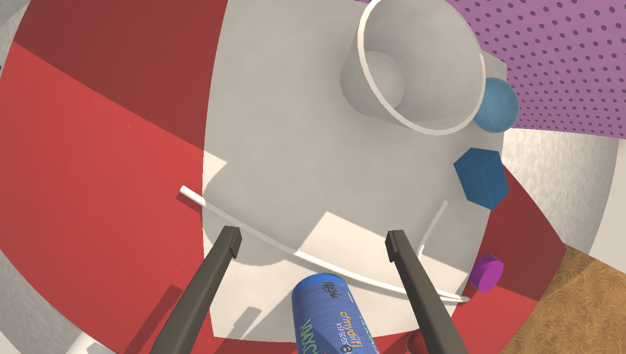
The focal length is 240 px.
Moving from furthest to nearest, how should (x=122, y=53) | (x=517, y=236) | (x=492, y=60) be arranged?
(x=517, y=236) → (x=492, y=60) → (x=122, y=53)

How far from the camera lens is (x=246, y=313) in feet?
0.716

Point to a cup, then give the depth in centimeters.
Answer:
[415, 66], 17.2 centimeters

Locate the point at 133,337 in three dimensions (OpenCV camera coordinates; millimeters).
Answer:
(-241, 217, 208)

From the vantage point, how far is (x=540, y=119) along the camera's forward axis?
1.606 ft

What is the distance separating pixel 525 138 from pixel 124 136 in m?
1.755

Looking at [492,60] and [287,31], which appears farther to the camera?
[492,60]

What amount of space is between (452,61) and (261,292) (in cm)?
25.9

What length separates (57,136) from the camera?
0.501 ft

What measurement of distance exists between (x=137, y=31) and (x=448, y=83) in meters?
0.270

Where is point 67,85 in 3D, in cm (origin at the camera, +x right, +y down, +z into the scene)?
(-26.2, -9.8, 14.5)

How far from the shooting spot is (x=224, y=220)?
19.7 cm

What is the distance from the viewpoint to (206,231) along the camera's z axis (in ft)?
0.646

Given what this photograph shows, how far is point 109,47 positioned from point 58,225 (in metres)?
0.216

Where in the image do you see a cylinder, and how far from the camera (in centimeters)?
(486,273), 23.5 centimeters

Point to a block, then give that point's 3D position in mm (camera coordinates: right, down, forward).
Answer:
(482,177), at (154, 0, 181)

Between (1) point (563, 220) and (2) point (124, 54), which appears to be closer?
(2) point (124, 54)

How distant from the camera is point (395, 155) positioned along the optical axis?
0.208 meters

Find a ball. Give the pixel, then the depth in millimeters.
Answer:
(497, 107), 163 millimeters

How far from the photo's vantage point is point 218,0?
6.30 inches

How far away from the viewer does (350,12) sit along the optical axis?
0.585 ft
